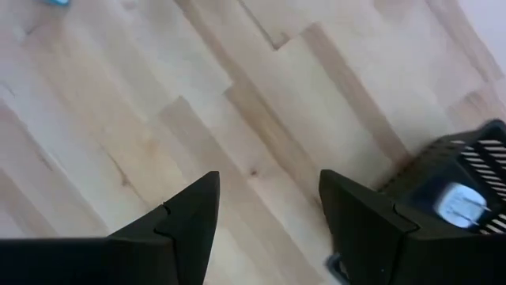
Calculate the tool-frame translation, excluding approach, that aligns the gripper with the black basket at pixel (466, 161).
Right 17.6 centimetres, down 3.8 centimetres.
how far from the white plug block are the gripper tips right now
17.2 centimetres.
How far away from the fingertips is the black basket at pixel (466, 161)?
20.8 centimetres.
